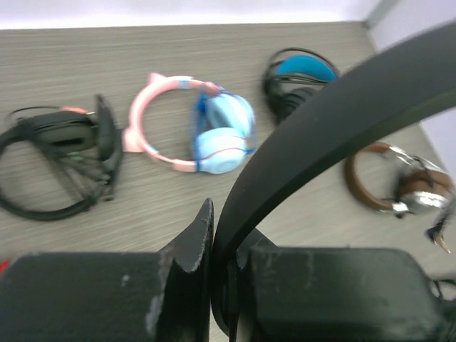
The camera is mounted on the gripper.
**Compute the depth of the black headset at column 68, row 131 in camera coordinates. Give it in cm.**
38.2 centimetres

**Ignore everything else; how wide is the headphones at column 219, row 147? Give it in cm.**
19.8 centimetres

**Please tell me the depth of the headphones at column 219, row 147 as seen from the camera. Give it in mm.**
432 millimetres

